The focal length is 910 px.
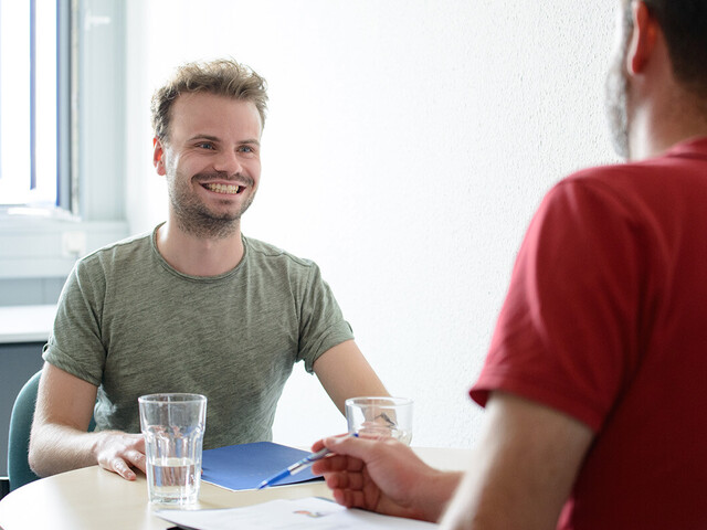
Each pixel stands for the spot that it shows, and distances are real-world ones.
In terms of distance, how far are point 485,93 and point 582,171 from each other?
3.55 ft

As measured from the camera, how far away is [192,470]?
1091 mm

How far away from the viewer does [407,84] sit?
193cm

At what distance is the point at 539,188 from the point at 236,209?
580mm

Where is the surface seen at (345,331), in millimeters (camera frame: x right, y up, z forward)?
(-16, -126, 1709)

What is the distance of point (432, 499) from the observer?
1.00m

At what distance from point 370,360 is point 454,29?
2.65 feet

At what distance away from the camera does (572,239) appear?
0.59 meters

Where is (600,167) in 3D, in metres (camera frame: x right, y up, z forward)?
(0.17, 0.07, 0.64)

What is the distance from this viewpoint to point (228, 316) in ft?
5.49

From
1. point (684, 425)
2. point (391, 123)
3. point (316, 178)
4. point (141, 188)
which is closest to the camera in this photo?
point (684, 425)

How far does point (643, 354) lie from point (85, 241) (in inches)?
130

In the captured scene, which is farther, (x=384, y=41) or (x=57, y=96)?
(x=57, y=96)

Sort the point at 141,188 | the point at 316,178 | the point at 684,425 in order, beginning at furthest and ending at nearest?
the point at 141,188 → the point at 316,178 → the point at 684,425

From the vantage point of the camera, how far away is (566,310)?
0.58 metres

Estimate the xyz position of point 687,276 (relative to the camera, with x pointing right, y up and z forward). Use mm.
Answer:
(216, -8, 591)

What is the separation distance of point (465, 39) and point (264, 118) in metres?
0.45

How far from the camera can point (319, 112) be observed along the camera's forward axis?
93.1 inches

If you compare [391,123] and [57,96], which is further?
[57,96]

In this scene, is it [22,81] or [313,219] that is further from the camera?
[22,81]

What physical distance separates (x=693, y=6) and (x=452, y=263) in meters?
1.14

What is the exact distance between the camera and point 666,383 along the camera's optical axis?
0.60 m

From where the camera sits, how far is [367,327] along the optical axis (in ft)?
7.10
